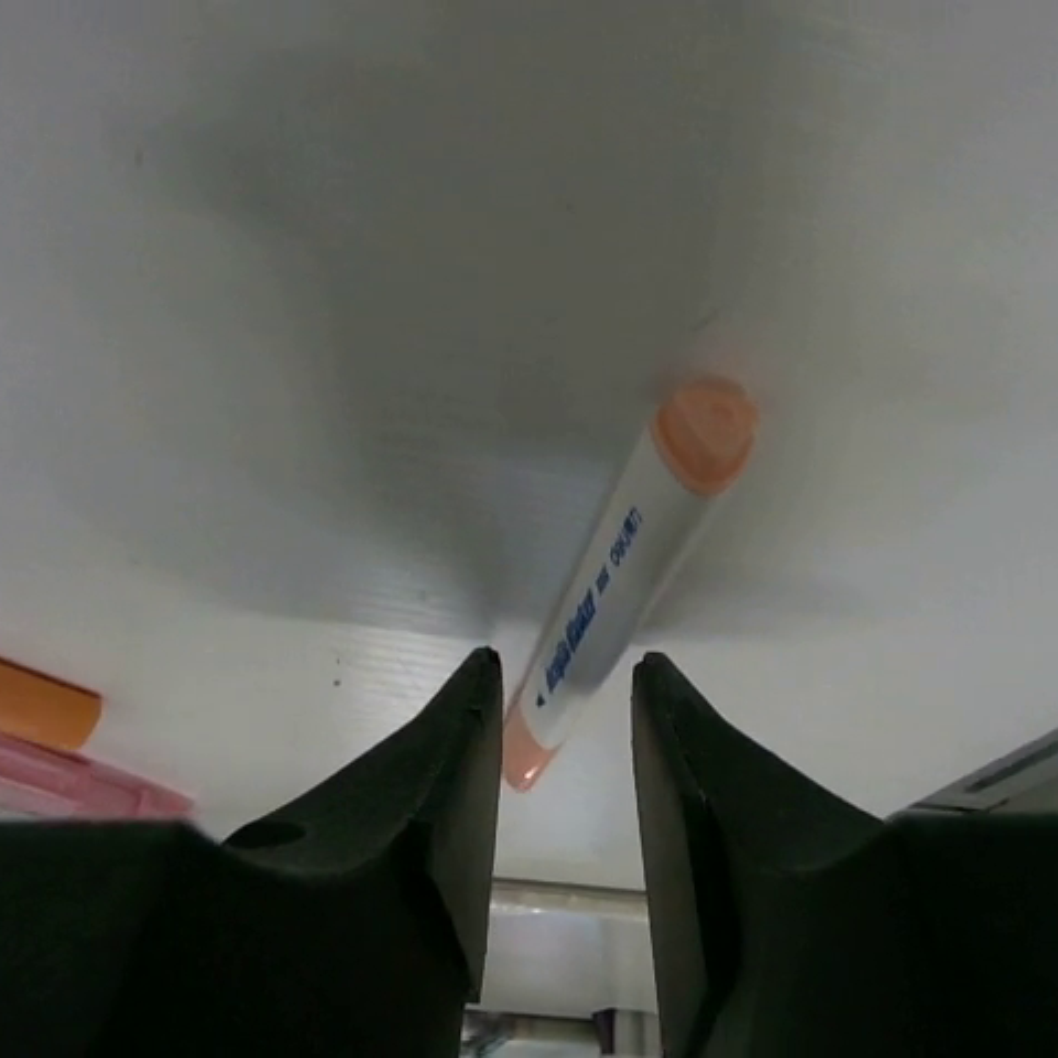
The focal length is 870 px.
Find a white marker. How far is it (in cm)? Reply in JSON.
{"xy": [691, 452], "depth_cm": 9.9}
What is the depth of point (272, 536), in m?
0.13
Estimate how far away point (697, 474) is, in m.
0.10
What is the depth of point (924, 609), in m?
0.14
